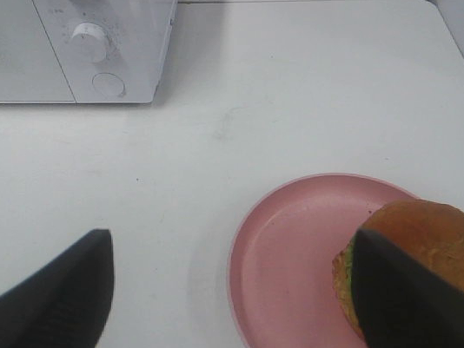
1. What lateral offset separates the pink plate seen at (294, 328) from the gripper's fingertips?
It's 5.3 cm to the right.
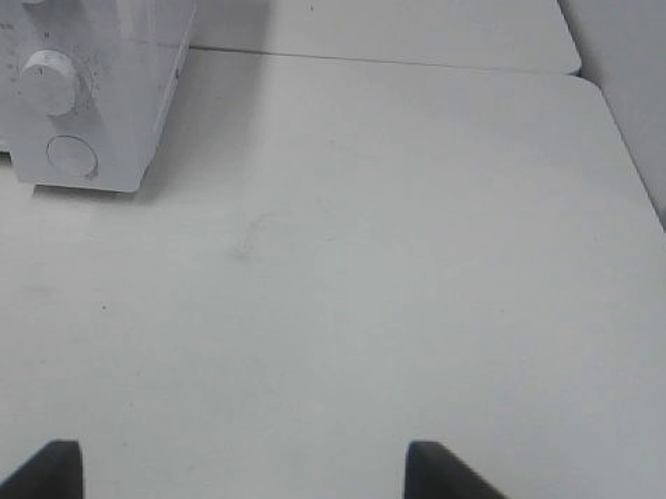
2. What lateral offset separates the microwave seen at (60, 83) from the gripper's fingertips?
It's 10.8 cm to the left.
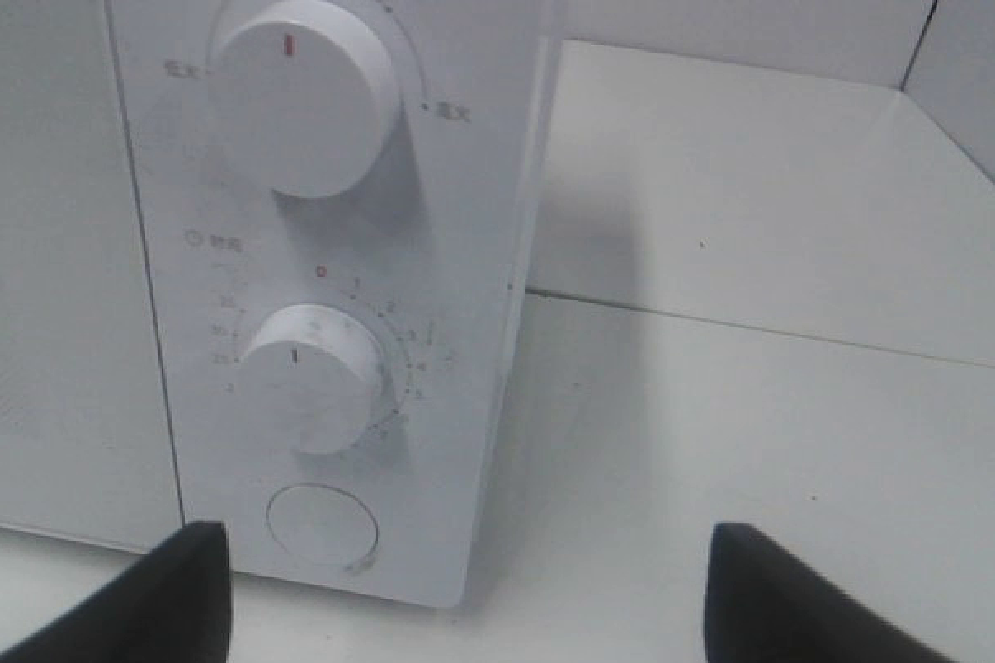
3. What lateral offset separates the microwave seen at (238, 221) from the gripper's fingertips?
It's 5.6 cm to the left.
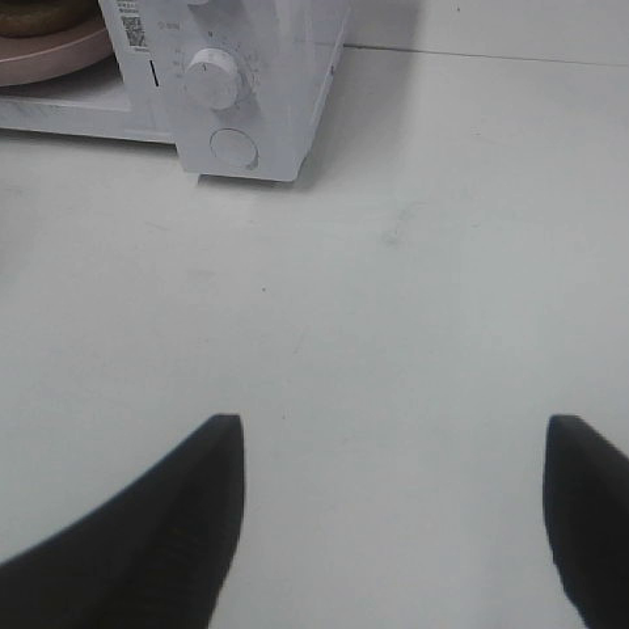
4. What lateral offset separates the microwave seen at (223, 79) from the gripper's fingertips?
It's 10.8 cm to the left.
